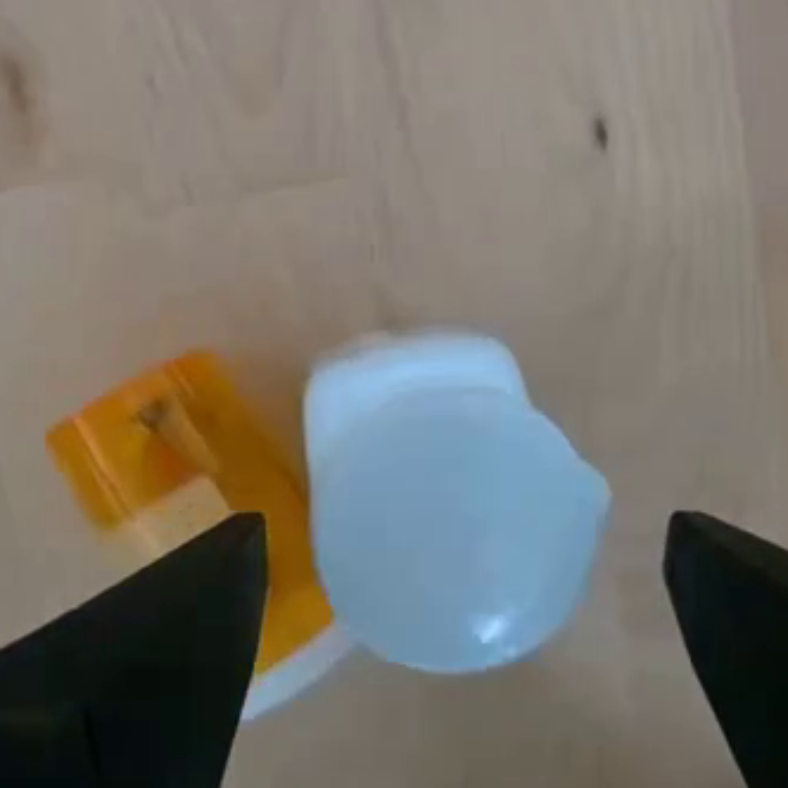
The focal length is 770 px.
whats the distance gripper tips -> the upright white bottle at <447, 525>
6 mm
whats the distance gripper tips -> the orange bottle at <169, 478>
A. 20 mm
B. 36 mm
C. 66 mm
C.
